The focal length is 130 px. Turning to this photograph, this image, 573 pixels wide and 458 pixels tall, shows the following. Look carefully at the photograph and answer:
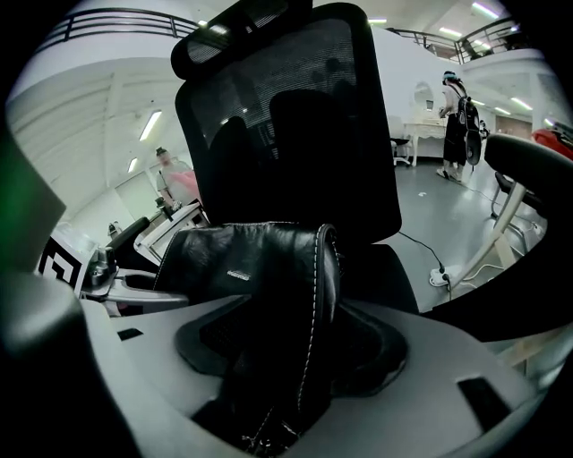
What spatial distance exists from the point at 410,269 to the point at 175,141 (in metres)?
5.410

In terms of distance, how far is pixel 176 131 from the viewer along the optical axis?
8.741 ft

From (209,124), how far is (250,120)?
4.54 inches

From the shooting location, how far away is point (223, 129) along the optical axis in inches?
9.58

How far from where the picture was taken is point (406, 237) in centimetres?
77.8

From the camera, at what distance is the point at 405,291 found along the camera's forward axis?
175 mm

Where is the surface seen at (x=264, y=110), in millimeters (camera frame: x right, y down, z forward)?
(-44, -225, 206)

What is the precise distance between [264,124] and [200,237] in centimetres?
23.0

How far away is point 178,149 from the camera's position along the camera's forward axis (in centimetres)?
311.2

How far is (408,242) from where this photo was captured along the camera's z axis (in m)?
0.739

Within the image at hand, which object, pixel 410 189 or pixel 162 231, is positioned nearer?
pixel 162 231

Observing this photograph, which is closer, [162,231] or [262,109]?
[262,109]

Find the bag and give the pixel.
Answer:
(260, 268)

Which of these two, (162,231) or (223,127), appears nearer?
(223,127)

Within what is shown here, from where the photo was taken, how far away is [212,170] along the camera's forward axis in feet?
0.966

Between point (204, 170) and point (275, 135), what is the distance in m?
0.206

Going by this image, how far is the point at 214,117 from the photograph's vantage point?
0.237m

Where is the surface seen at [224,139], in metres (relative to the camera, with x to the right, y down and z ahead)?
(-0.141, -0.201, 0.253)
